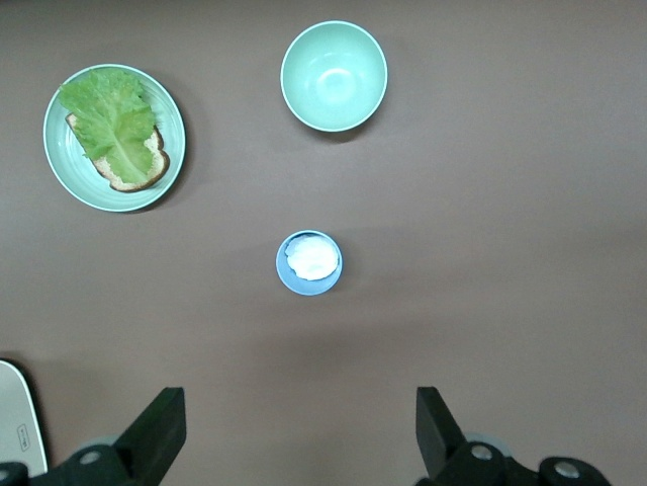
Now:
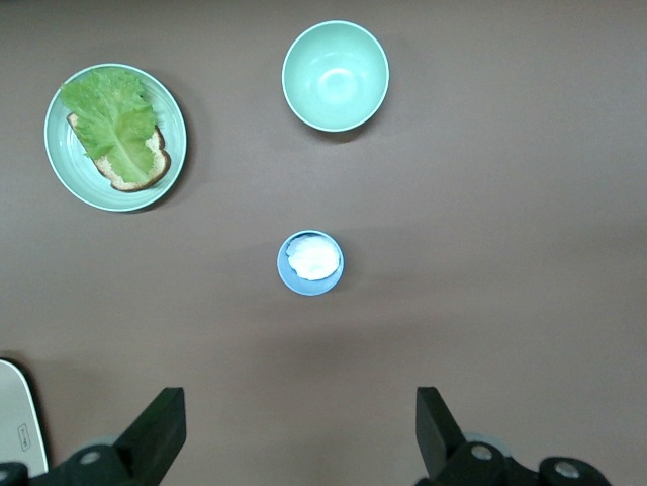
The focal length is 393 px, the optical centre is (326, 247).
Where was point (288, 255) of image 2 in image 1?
[287, 255]
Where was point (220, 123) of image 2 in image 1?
[219, 123]
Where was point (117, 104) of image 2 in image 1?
[116, 105]
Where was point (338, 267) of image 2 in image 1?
[336, 267]
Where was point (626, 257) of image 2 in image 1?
[624, 257]
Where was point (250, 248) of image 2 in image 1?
[249, 248]
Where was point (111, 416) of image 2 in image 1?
[111, 416]
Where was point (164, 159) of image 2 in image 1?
[163, 159]
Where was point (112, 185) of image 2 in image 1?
[111, 186]
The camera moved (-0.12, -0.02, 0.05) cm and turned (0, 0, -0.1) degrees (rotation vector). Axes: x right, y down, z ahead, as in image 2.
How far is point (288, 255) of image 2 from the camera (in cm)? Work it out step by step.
Match in image 1: (287, 255)
Lens distortion: small
Corrected for the turn = (287, 255) rotated by (0, 0, 0.1) degrees = (287, 255)
Parallax in x = 287 - 288 = -1 px, too small to triangulate
Depth by eye: about 55.1 cm
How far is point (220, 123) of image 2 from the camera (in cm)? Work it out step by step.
Match in image 1: (219, 123)
Lens distortion: small
Corrected for the turn = (219, 123) rotated by (0, 0, 0.1) degrees = (219, 123)
Parallax in x = 219 - 220 = -1 px, too small to triangulate
Depth by eye: about 55.5 cm
